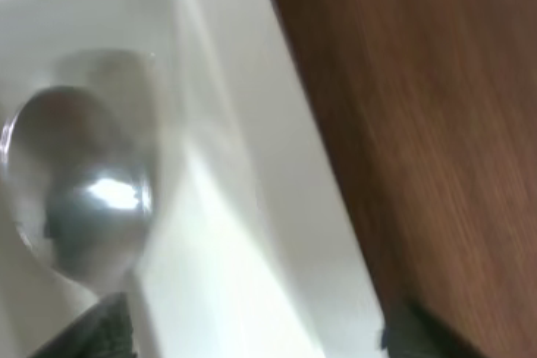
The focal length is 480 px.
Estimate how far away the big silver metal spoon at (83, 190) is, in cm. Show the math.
True size: about 4.2 cm
Endpoints: (13, 214), (145, 170)
Size in pixels = sqrt((145 - 13)^2 + (214 - 170)^2) = 139 px
Depth = focal length * true size / size in pixels = 480 * 4.2 / 139 = 14.5 cm
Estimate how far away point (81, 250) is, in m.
0.15
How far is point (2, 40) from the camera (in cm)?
13.7
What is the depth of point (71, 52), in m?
0.15
